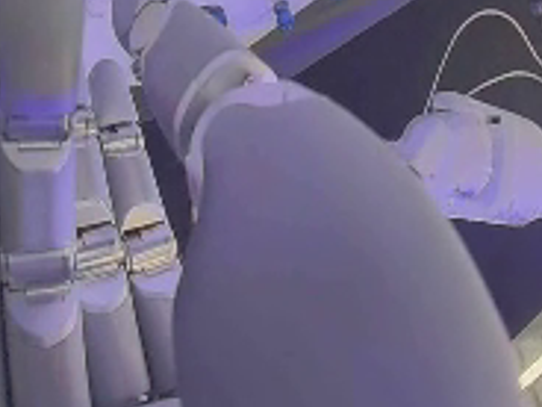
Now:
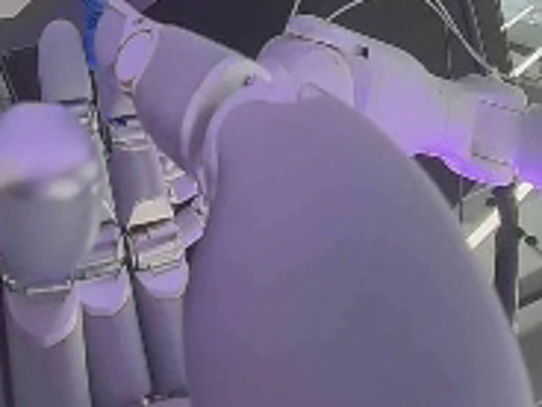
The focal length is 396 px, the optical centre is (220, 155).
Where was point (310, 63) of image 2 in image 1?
[447, 131]
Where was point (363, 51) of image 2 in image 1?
[495, 120]
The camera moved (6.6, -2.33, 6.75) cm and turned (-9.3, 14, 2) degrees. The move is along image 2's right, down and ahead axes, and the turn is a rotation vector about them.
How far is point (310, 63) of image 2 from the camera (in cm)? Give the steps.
Same point in image 1: (447, 131)
Lens distortion: too large to triangulate
Depth ≈ 32.4 cm
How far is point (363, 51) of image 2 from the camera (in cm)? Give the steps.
Same point in image 1: (495, 120)
Lens distortion: too large to triangulate
Depth ≈ 35.3 cm
